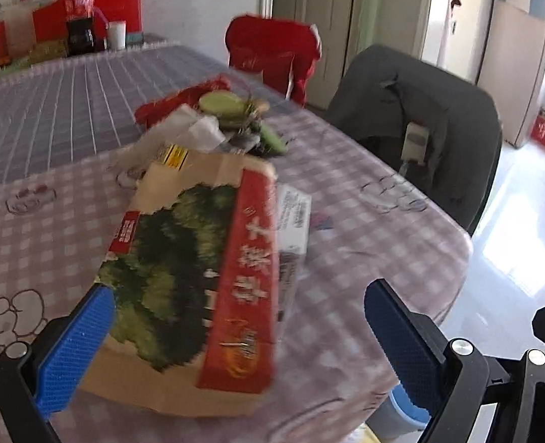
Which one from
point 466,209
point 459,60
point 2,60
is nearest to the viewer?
point 466,209

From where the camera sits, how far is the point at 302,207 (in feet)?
0.847

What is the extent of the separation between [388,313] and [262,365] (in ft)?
0.238

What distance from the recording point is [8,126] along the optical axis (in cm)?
38.9

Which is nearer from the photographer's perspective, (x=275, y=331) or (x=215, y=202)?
(x=275, y=331)

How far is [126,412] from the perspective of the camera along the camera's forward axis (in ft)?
0.471

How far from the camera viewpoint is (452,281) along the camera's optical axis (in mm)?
246

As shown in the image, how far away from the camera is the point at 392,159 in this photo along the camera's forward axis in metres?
0.819

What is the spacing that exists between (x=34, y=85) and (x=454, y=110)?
3.373 feet

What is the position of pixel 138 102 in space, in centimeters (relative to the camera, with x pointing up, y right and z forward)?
(20.1, -22.5, 46.6)

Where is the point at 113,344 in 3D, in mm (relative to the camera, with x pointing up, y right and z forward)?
(-58, -71, 122)

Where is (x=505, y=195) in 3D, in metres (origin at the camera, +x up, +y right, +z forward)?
(0.145, 1.700, 1.783)

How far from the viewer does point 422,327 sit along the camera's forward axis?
0.087 metres

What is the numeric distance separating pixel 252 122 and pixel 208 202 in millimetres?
180

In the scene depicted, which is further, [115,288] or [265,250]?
[265,250]

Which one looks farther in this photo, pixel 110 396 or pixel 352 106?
pixel 352 106

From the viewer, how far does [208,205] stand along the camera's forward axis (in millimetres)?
186

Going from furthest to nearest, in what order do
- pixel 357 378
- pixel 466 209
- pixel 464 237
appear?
pixel 466 209 → pixel 464 237 → pixel 357 378

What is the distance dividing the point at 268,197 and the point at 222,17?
1435mm

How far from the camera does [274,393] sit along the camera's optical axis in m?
0.168

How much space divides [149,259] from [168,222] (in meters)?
0.026

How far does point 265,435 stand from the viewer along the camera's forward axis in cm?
14.8

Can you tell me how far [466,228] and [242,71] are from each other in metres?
0.885
